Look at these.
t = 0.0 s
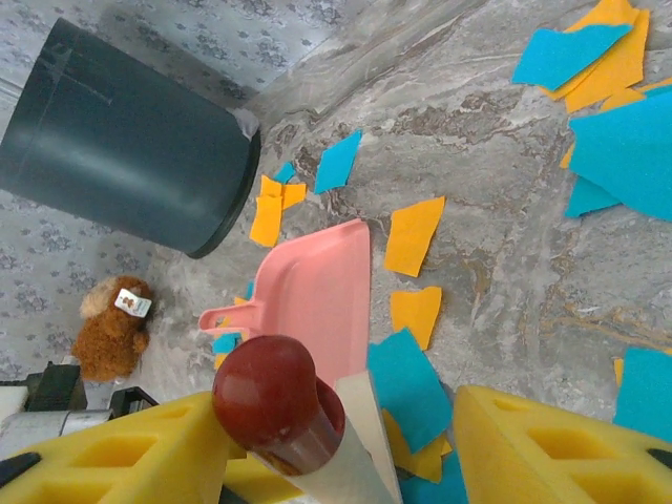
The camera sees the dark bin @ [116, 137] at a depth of 46.8 centimetres.
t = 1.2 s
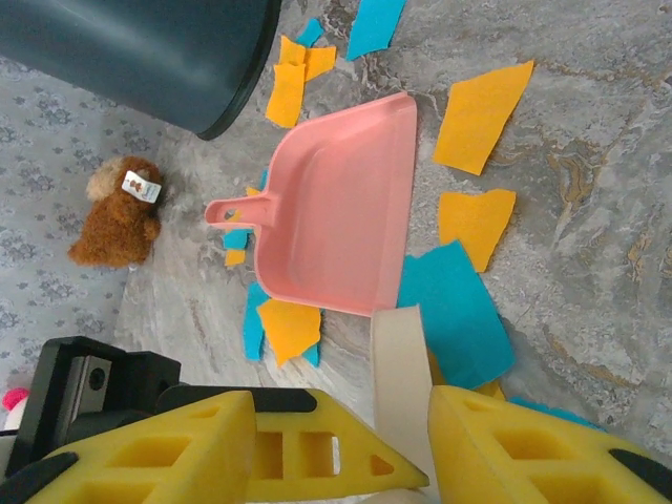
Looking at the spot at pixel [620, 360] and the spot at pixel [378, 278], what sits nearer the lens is the spot at pixel [620, 360].
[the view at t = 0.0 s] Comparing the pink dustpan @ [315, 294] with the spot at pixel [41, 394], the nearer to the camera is the spot at pixel [41, 394].
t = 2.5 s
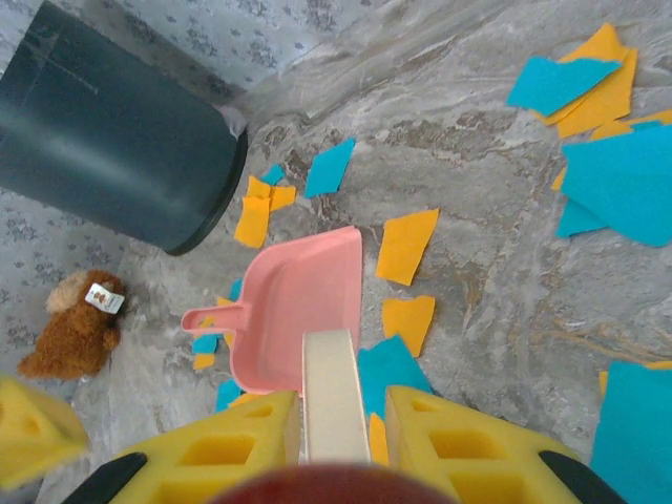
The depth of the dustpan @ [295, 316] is 38.4 centimetres.
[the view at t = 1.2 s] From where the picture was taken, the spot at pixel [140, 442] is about 7.1 centimetres away.
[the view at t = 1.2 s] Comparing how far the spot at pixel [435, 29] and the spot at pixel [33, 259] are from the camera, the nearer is the spot at pixel [435, 29].
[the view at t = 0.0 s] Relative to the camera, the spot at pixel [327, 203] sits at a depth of 41.7 centimetres.
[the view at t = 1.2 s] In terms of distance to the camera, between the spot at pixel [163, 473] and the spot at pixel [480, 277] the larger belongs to the spot at pixel [480, 277].
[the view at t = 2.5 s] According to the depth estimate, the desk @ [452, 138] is 33.2 centimetres from the camera.
